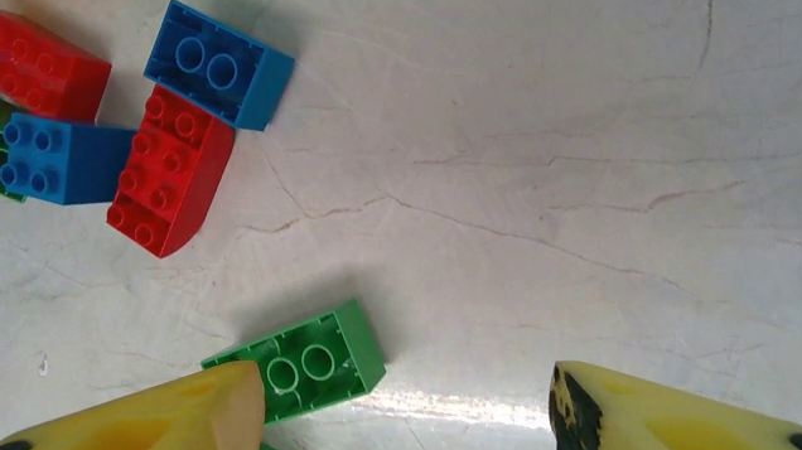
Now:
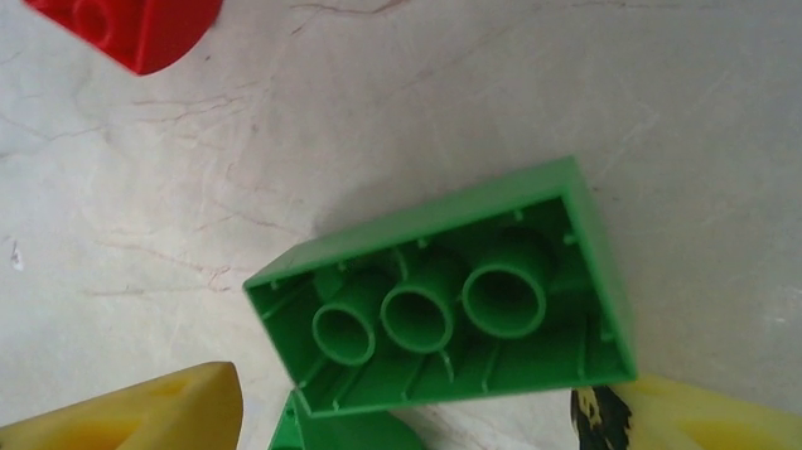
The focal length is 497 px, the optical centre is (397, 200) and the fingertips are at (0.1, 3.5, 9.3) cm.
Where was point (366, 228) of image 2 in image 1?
[265, 333]
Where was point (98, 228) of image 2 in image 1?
[109, 343]
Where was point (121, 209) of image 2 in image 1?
[128, 330]
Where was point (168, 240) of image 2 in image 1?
[155, 348]
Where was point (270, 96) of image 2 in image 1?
[223, 267]
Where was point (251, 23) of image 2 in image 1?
[217, 232]
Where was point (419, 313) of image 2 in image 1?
[284, 372]
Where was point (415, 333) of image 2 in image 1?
[282, 383]
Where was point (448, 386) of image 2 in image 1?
[297, 409]
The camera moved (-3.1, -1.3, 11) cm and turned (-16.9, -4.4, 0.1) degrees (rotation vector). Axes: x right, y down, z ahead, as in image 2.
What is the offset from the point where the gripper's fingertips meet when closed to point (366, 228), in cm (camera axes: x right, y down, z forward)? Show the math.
In image 1: (265, 333)
Lens distortion: small
Corrected for the turn = (265, 333) rotated by (16.9, 4.4, -0.1) degrees = (309, 183)
Disparity in x = 309 - 366 = -57 px
Pixels from centre = 309 - 397 = -88 px
Depth = (focal length × move right - pixels from centre × move ahead) / disparity = (497 × (-3.1) - (-88) × 11) / (-57) = (-1540.7 - (-968)) / (-57) = -572.7 / (-57) = 10.0 cm
Right of the camera = (x - centre x) × depth / focal length = (366 - 397) × 10.0 / 497 = -0.6 cm
Down from the camera = (y - centre y) × depth / focal length = (228 - 200) × 10.0 / 497 = 0.6 cm
Offset = (right, down, depth) - fingertips = (-0.6, 0.6, 10.0) - (0.1, 3.5, 9.3) = (-0.7, -2.9, 0.7) cm
If I closed now, would that point be between the fingertips? no
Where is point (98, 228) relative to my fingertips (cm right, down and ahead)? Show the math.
In image 1: (109, 343)
Lens distortion: small
Corrected for the turn = (109, 343) rotated by (16.9, 4.4, -0.1) degrees = (168, 190)
Disparity in x = 168 - 98 = 70 px
Pixels from centre = 168 - 397 = -229 px
Depth = (focal length × move right - pixels from centre × move ahead) / disparity = (497 × (-3.1) - (-229) × 11) / 70 = (-1540.7 - (-2519)) / 70 = 978.3 / 70 = 14.0 cm
Right of the camera = (x - centre x) × depth / focal length = (98 - 397) × 14.0 / 497 = -8.4 cm
Down from the camera = (y - centre y) × depth / focal length = (228 - 200) × 14.0 / 497 = 0.8 cm
Offset = (right, down, depth) - fingertips = (-8.4, 0.8, 14.0) - (0.1, 3.5, 9.3) = (-8.5, -2.7, 4.7) cm
If I closed now, would that point be between the fingertips? no
